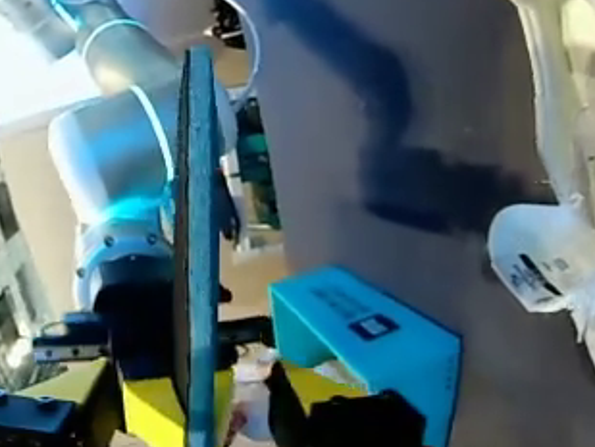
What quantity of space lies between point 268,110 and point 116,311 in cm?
81.4

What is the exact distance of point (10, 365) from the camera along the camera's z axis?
4.944 m

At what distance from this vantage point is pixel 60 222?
7.024ft

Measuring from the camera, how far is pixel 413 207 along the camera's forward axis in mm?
524

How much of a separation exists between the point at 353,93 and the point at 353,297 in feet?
1.023

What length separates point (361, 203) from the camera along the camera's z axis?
25.68 inches

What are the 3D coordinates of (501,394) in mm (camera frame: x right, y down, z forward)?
(248, 192, 402)

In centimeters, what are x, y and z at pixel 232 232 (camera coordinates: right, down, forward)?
(-29.9, 4.0, 185.1)

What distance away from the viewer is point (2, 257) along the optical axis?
197.66 inches

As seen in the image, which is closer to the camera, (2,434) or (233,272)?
(2,434)

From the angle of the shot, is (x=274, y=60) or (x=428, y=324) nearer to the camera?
(x=428, y=324)

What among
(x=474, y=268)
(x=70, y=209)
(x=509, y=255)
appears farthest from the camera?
(x=70, y=209)

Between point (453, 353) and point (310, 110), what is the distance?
0.483 metres

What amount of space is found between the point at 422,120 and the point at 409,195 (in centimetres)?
10.6

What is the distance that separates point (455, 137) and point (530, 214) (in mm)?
235

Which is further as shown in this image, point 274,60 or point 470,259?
point 274,60

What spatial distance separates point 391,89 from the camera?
0.498 metres

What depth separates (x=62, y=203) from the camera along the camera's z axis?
6.913 feet

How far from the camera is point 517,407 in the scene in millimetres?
377

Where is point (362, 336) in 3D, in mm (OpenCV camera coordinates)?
(91, 146, 521)

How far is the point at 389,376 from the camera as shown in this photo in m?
0.431

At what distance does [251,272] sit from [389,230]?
210.9cm

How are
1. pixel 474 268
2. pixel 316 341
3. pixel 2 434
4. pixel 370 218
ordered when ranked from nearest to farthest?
pixel 2 434 < pixel 474 268 < pixel 370 218 < pixel 316 341
